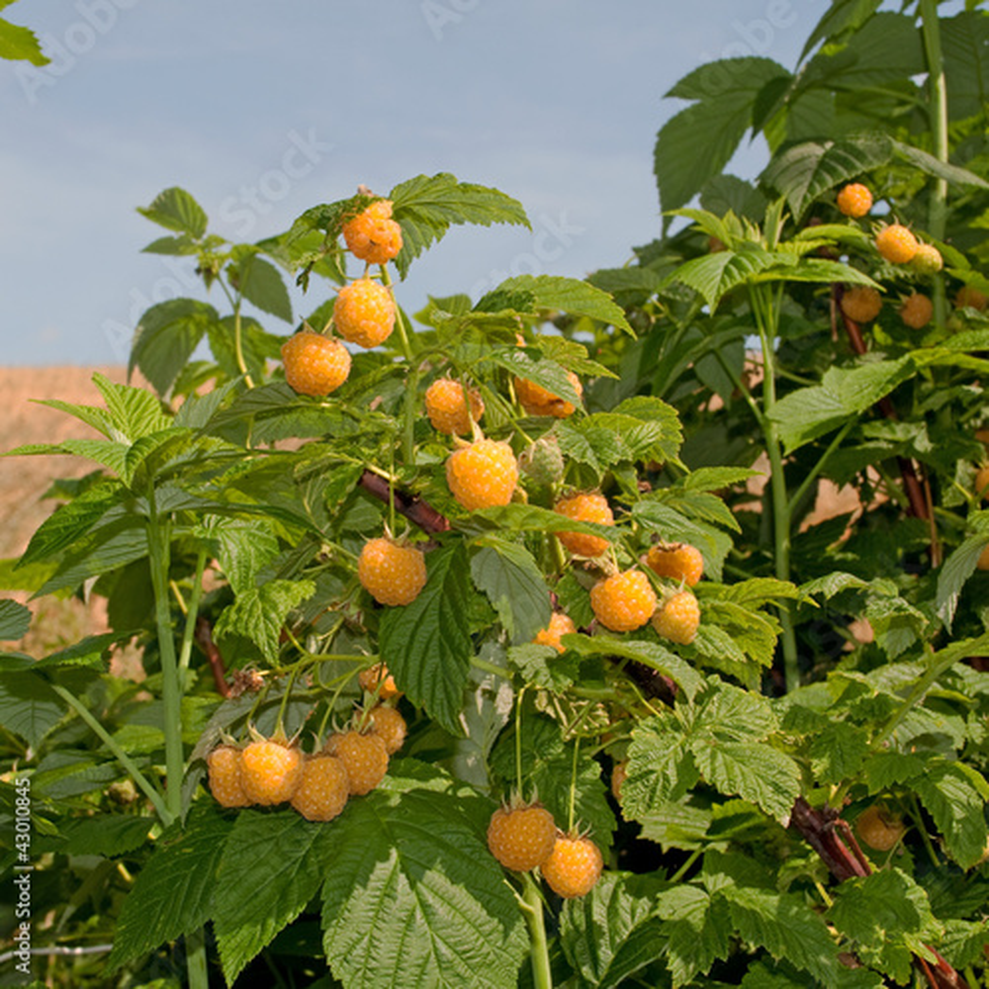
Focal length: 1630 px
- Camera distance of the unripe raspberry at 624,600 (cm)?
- That's 48.8cm.
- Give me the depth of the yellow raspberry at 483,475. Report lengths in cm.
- Approximately 44.8cm.
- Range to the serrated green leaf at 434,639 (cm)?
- Somewhere near 47.6cm.
